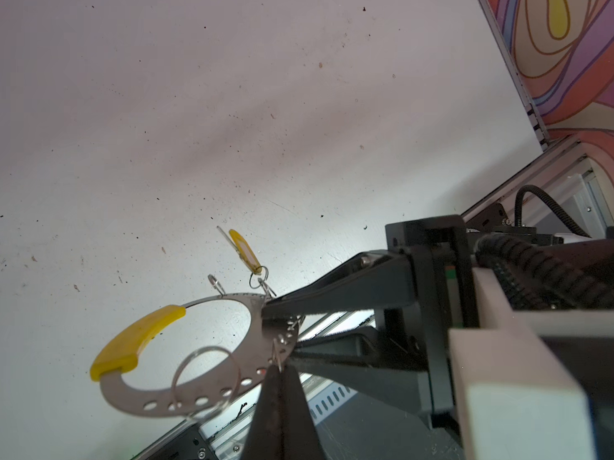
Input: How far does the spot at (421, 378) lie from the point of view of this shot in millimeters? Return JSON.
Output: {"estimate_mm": 131}
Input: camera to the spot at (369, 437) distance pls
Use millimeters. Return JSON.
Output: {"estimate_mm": 477}
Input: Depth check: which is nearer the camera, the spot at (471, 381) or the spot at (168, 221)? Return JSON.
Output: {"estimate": "spot at (471, 381)"}
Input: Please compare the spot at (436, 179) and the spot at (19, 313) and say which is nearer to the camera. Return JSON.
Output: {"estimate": "spot at (19, 313)"}
